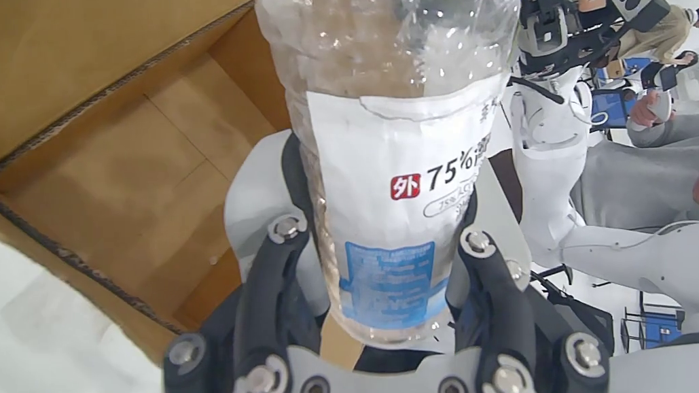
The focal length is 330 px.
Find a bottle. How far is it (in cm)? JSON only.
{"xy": [384, 39], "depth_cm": 6.4}
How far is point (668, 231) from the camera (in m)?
0.450
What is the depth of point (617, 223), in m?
0.845
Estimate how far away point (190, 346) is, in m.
0.070
